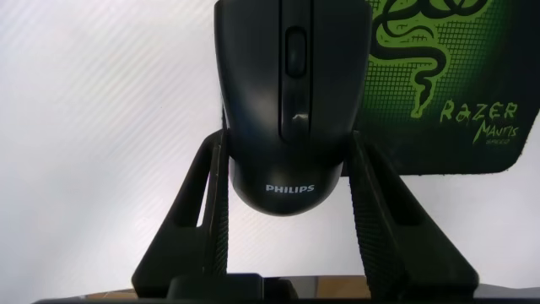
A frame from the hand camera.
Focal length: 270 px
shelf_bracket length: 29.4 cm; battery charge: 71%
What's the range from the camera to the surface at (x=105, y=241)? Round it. approximately 9 in
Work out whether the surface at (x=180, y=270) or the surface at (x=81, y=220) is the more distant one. the surface at (x=81, y=220)
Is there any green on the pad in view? Yes, the pad has a green design on it.
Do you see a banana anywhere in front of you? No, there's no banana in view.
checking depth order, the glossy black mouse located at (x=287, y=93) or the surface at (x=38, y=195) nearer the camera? the glossy black mouse located at (x=287, y=93)
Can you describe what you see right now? My gripper's two black fingers are around a black computer mouse above a white surface, with a black and green mouse pad to the right.
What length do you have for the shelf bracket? 29.4 cm
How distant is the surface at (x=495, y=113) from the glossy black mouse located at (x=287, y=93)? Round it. approximately 9 in
